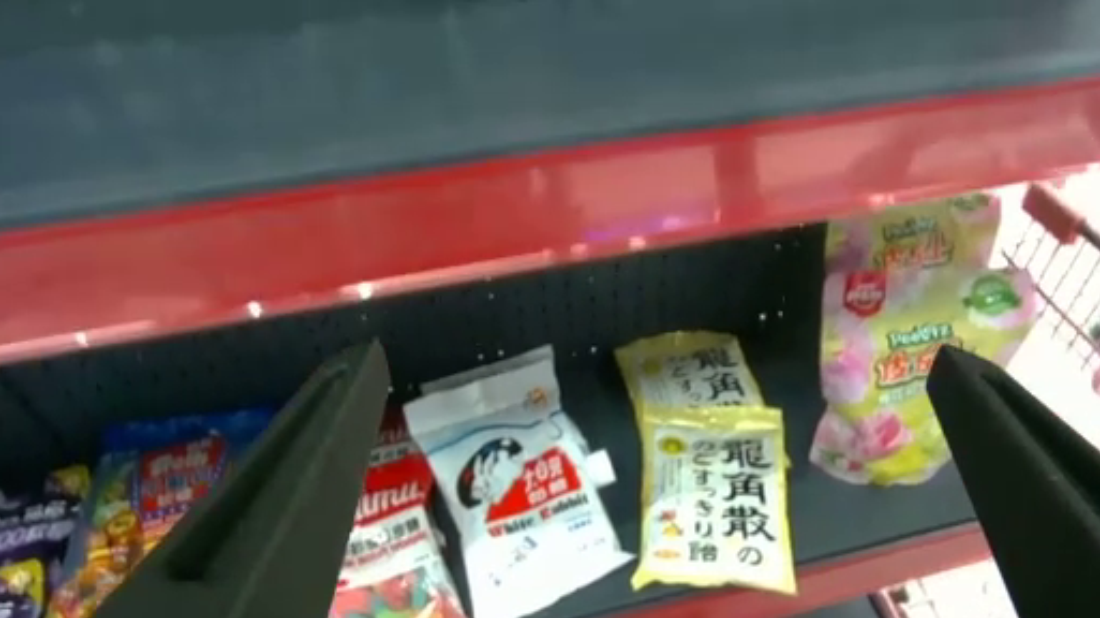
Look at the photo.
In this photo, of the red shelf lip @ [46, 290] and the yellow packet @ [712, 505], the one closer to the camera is the red shelf lip.
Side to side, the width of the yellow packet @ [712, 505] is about 12.4 cm.
